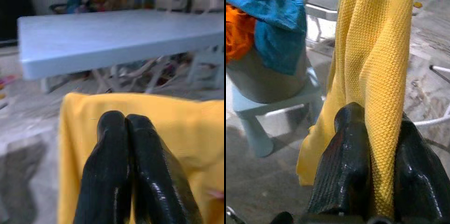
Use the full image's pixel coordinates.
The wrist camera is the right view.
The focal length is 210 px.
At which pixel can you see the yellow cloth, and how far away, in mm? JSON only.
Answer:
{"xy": [372, 53], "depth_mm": 70}

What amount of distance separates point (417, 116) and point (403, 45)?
3.304 ft

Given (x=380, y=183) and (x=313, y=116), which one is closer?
(x=380, y=183)

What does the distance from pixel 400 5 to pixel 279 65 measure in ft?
1.581

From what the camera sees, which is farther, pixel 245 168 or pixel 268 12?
pixel 245 168

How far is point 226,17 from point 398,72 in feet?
1.592

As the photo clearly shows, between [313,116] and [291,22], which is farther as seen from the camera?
[313,116]

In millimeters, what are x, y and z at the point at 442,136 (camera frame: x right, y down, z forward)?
(491, 117, 930)

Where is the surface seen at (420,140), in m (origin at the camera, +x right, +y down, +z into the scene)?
(0.025, 0.009, 0.060)

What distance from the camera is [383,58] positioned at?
0.064 meters

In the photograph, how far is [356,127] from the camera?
0.213 feet

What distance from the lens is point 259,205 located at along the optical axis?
2.605 ft

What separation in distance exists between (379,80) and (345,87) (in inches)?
1.44

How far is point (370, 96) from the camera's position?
6.7 centimetres

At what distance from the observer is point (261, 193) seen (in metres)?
0.819

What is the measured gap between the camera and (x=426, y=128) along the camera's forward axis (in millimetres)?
956

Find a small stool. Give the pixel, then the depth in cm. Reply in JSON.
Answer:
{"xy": [258, 135], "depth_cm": 81.5}

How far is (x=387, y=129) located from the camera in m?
0.061

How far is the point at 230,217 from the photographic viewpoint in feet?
1.512
